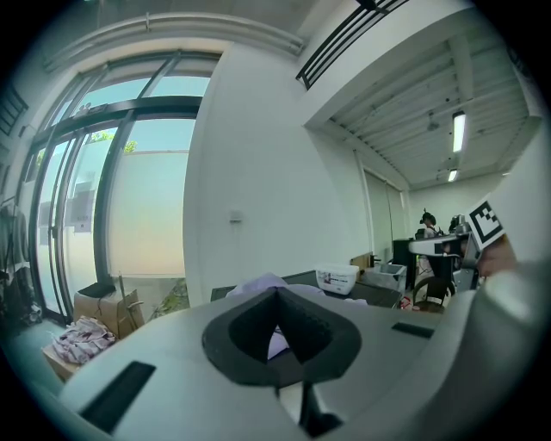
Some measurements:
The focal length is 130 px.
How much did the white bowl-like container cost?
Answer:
The photo doesn't show what it cost, so I can't tell.
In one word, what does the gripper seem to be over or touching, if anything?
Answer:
Cloth
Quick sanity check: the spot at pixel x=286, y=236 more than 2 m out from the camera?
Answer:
Nope.
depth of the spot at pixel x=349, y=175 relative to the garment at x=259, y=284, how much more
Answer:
Approximately 1.33 m.
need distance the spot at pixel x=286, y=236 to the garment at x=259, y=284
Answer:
Approximately 0.77 m.
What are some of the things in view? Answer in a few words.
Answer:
Glass doors, cardboard box, cloth, white bowl, gray bin, ceiling lights, black-and-white marker
